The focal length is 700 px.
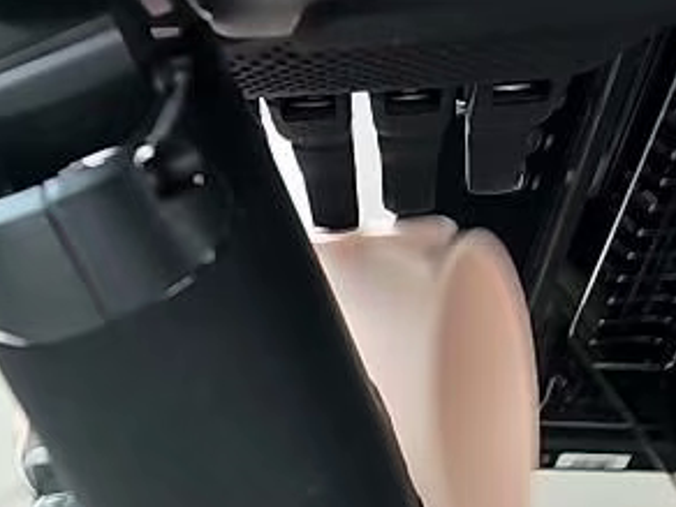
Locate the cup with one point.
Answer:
(459, 364)

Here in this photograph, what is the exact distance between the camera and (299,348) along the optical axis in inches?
2.83

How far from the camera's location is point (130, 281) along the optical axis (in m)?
0.062

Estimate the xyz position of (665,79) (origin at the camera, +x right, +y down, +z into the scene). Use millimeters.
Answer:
(196, -104, 431)

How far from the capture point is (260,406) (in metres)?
0.070

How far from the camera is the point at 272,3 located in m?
0.061

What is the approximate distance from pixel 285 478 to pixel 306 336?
0.050ft

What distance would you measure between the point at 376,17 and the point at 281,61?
27 millimetres

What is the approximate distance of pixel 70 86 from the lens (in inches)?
2.40

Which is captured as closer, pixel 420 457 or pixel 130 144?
pixel 130 144

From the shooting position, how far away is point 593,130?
0.431 meters

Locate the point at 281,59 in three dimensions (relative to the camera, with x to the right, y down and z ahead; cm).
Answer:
(-0.7, -2.4, 8.8)

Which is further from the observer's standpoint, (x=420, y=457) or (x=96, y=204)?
(x=420, y=457)

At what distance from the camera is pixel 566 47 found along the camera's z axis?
8.0 centimetres

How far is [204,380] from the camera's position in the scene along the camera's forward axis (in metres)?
0.067

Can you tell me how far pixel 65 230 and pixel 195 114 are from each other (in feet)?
0.053

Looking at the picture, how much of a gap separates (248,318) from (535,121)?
9.4 centimetres
